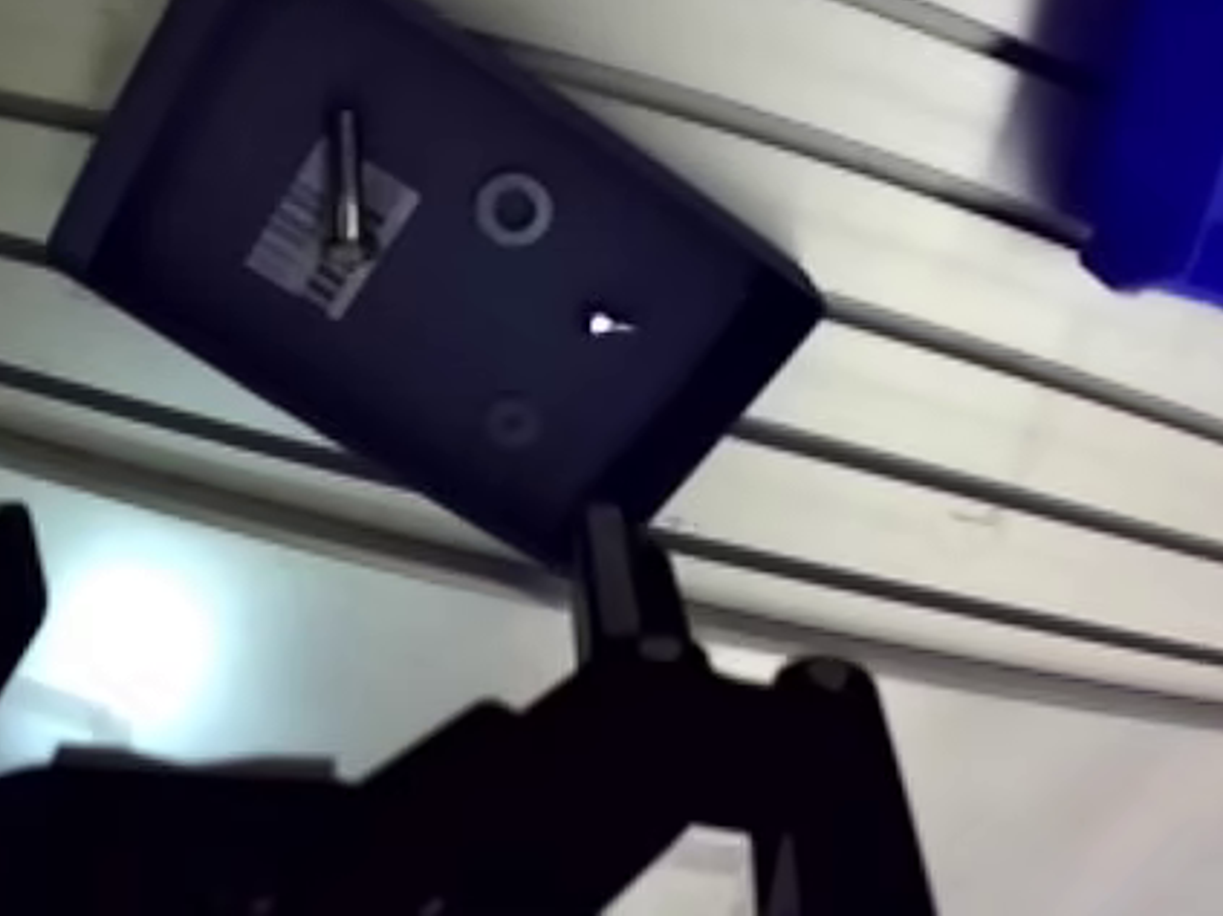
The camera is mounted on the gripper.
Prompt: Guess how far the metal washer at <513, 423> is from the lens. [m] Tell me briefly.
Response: I'd estimate 0.367 meters.

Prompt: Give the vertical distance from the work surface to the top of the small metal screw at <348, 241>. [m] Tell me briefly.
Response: It reaches 0.024 meters.

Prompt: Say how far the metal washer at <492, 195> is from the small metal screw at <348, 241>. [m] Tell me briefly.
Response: 0.046 meters or so.

